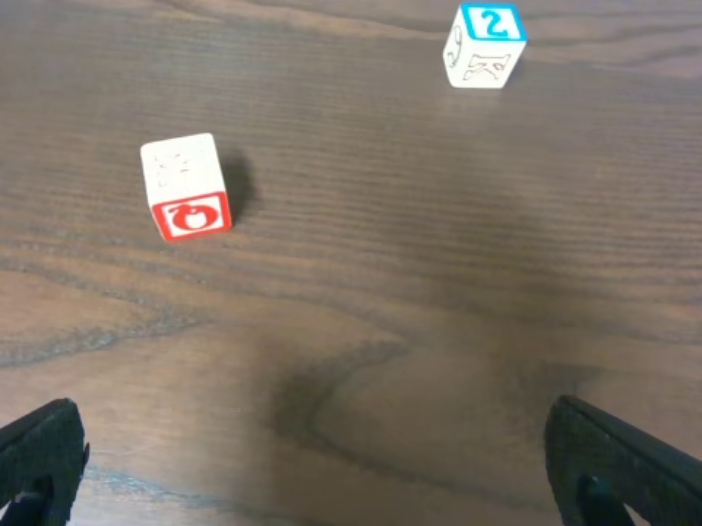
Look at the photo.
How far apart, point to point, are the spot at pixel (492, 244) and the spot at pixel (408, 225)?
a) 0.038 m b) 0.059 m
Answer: a
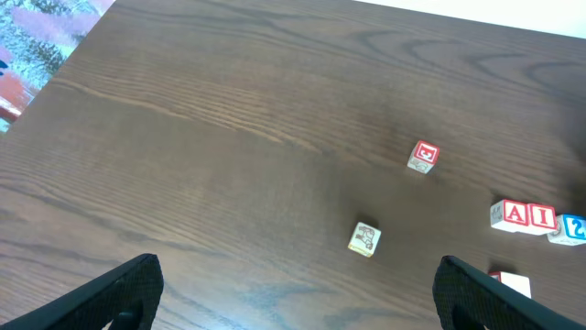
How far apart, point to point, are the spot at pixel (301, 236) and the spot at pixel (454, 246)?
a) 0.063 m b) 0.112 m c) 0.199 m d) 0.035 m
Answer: c
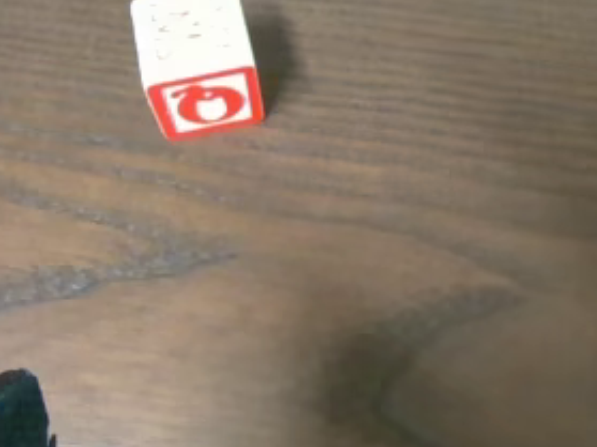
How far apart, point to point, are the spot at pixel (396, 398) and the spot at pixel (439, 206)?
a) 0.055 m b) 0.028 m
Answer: a
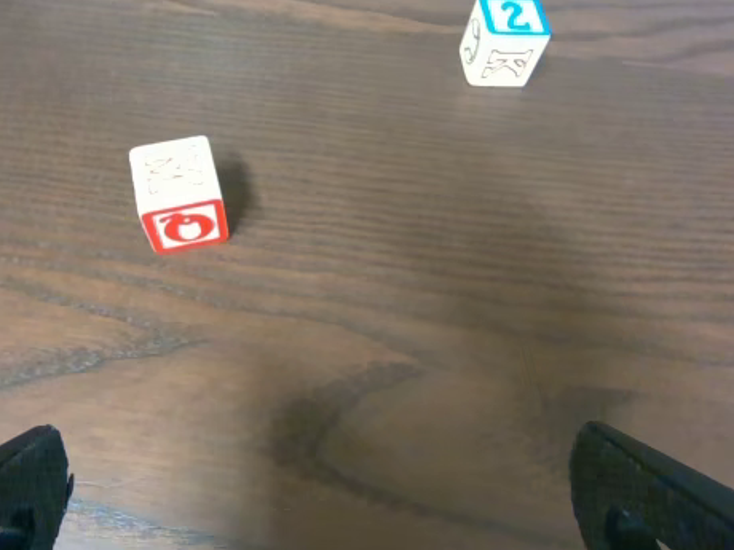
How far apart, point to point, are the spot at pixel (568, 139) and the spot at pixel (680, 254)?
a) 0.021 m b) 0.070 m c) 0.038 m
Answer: b
